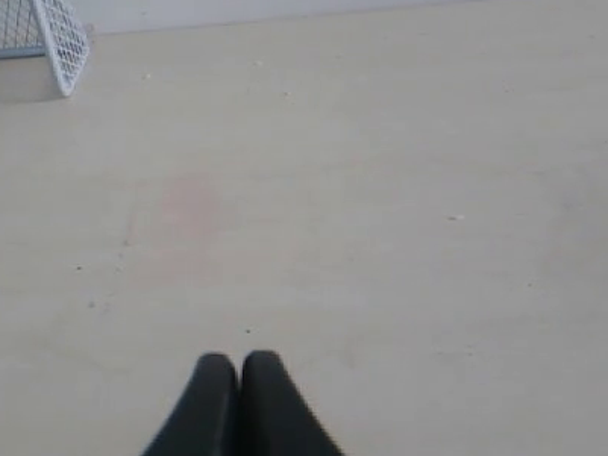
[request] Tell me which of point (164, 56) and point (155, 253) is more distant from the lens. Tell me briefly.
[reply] Point (164, 56), I'd say.
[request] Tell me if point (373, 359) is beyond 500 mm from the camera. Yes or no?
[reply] no
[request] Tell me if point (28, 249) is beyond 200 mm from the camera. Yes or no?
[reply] yes
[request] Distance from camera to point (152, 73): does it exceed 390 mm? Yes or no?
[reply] yes
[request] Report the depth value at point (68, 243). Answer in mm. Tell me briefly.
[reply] Around 431 mm.
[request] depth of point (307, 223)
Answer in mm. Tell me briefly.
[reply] It's roughly 429 mm from the lens.
